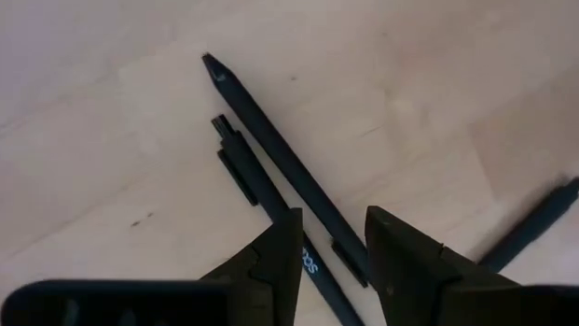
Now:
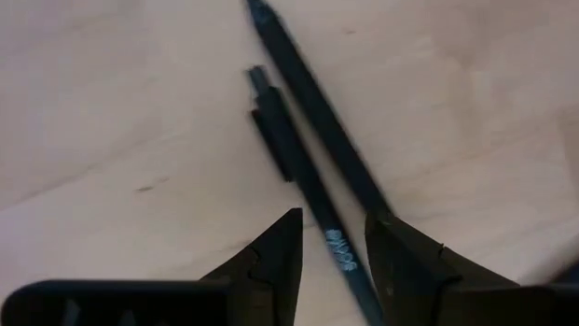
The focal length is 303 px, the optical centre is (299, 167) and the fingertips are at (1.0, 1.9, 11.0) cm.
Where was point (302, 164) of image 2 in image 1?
[267, 189]
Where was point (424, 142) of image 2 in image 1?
[363, 161]
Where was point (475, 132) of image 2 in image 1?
[402, 148]
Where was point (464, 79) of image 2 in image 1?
[390, 107]
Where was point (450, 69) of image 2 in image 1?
[379, 100]
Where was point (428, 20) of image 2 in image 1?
[357, 62]
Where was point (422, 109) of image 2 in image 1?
[359, 135]
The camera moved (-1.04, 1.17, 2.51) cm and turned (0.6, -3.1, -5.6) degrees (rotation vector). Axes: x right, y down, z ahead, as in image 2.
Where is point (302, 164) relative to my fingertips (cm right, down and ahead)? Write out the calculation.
Same point in image 1: (267, 189)
Lens distortion: small
Without the rotation = (267, 189) rotated by (-0.6, 3.1, 5.6) degrees = (281, 190)
Shift in y = 190 − 164 = 26 px
Pixels from centre = 190 − 167 = 23 px
Depth = (focal length × move down − pixels from centre × move ahead) / shift = (303 × 1.17 − 23 × 2.51) / 26 = (354.51 − 57.73) / 26 = 296.78 / 26 = 11.4 cm
Right of the camera = (x − centre x) × depth / focal length = (302 − 299) × 11.4 / 303 = 0.1 cm
Down from the camera = (y − centre y) × depth / focal length = (164 − 167) × 11.4 / 303 = -0.1 cm
From the fingertips = (right, down, depth) − fingertips = (0.1, -0.1, 11.4) − (1.0, 1.9, 11.0) = (-0.9, -2.0, 0.4) cm
Between the fingers? maybe
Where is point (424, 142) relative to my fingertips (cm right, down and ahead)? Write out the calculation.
Same point in image 1: (363, 161)
Lens distortion: small
Without the rotation = (363, 161) rotated by (-0.6, 3.1, 5.6) degrees = (380, 171)
Shift in x = 380 − 424 = -44 px
Pixels from centre = 380 − 299 = 81 px
Depth = (focal length × move right − pixels from centre × move ahead) / shift = (303 × (-1.04) − 81 × 2.51) / (-44) = (-315.12 − 203.31) / (-44) = -518.43 / (-44) = 11.8 cm
Right of the camera = (x − centre x) × depth / focal length = (424 − 299) × 11.8 / 303 = 4.9 cm
Down from the camera = (y − centre y) × depth / focal length = (142 − 167) × 11.8 / 303 = -1.0 cm
From the fingertips = (right, down, depth) − fingertips = (4.9, -1.0, 11.8) − (1.0, 1.9, 11.0) = (3.9, -2.9, 0.8) cm
Between the fingers? no
